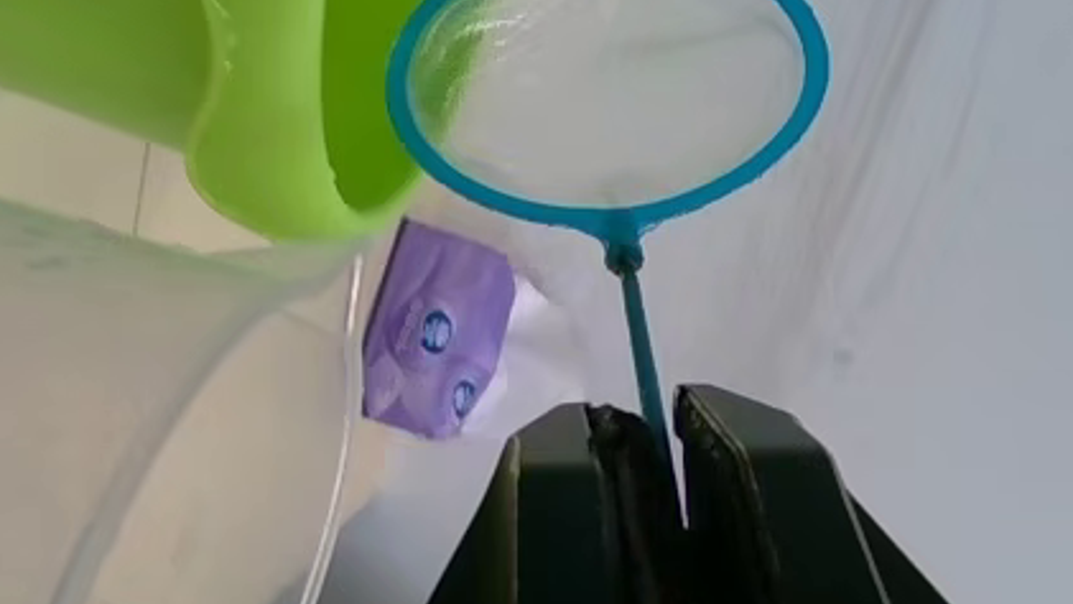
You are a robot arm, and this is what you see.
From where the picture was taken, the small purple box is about 23.8 inches away.
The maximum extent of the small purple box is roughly 4.7 inches.
